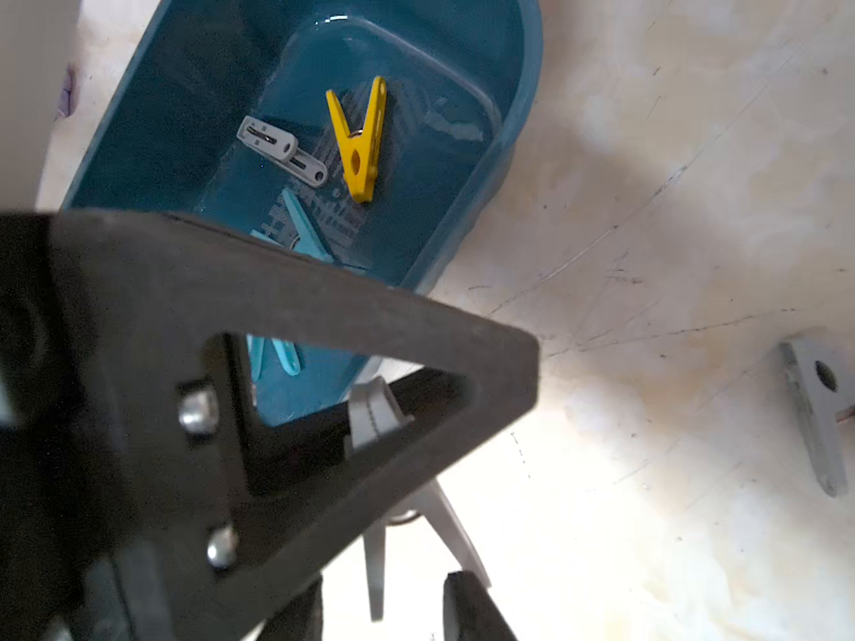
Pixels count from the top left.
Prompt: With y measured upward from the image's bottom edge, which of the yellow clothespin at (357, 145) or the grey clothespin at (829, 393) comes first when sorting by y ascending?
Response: the grey clothespin

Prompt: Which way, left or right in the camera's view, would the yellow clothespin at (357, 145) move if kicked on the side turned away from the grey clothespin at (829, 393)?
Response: right

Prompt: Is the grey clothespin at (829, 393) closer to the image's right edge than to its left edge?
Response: yes

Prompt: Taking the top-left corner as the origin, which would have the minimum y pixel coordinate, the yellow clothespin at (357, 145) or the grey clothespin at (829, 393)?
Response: the yellow clothespin

